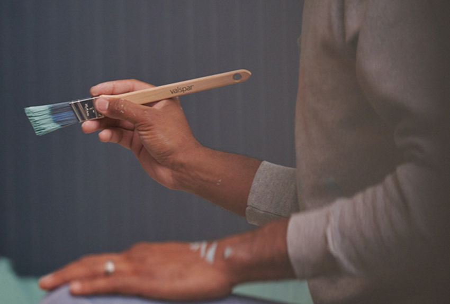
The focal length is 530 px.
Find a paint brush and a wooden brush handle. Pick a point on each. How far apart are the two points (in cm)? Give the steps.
Paint brush: at (144, 96), depth ≈ 66.2 cm
Wooden brush handle: at (183, 86), depth ≈ 66.5 cm
Difference across the image ≈ 5.1 cm
Depth difference = 66.5 - 66.2 = 0.3 cm
Total distance = √(difference across the image² + depth difference²) = √(5.1² + 0.3²) = 5.1 cm
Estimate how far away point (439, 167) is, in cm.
41.6
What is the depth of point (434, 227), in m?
0.413
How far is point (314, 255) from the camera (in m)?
0.435
